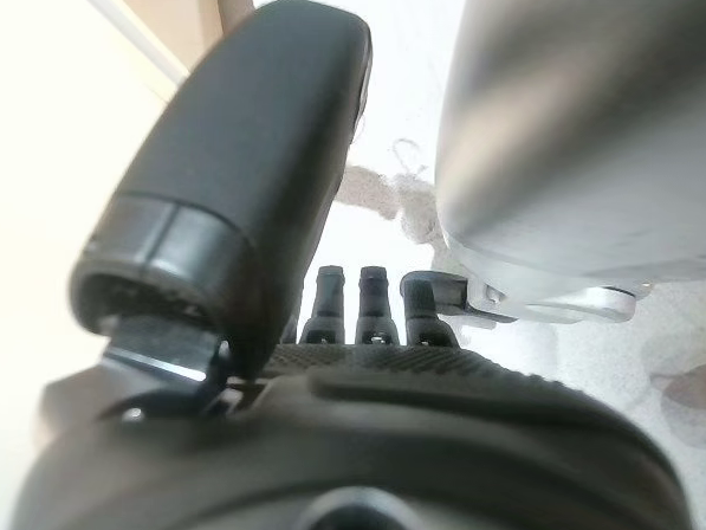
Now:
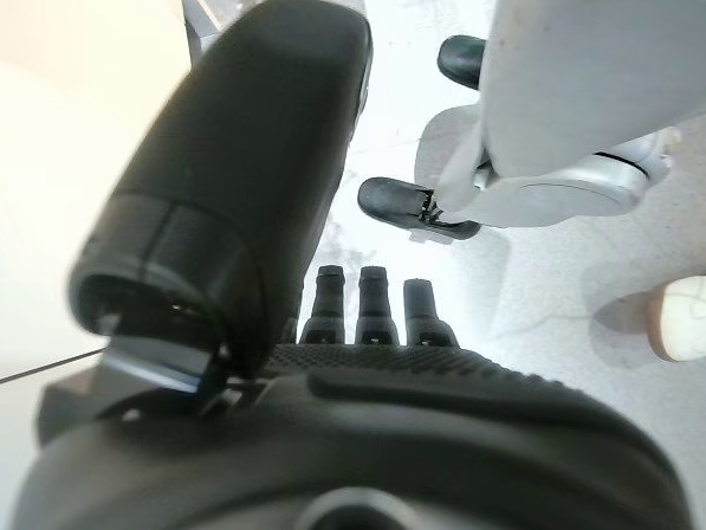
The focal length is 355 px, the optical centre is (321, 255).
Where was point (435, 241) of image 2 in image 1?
[480, 327]
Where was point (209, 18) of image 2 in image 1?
hidden
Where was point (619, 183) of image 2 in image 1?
[601, 306]
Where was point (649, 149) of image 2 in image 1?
[622, 281]
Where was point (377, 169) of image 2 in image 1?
[413, 261]
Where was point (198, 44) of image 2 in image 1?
hidden
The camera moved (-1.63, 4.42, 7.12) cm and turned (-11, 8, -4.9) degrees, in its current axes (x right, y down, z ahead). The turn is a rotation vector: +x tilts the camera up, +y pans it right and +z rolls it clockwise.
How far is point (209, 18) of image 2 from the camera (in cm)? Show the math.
Same point in image 1: hidden, so can't triangulate
Estimated depth ≈ 67.0 cm
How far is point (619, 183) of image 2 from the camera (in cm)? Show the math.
Same point in image 1: (601, 306)
Lens distortion: small
With the camera's turn undone = (601, 306) rotated by (11, -8, 4.9) degrees = (523, 255)
Parallax in x = 523 - 619 = -96 px
Pixels from centre = 523 - 321 = 202 px
Depth = (focal length × move right - pixels from centre × move ahead) / parallax = (355 × (-1.63) - 202 × 7.12) / (-96) = (-578.65 - 1438.24) / (-96) = -2016.89 / (-96) = 21.0 cm
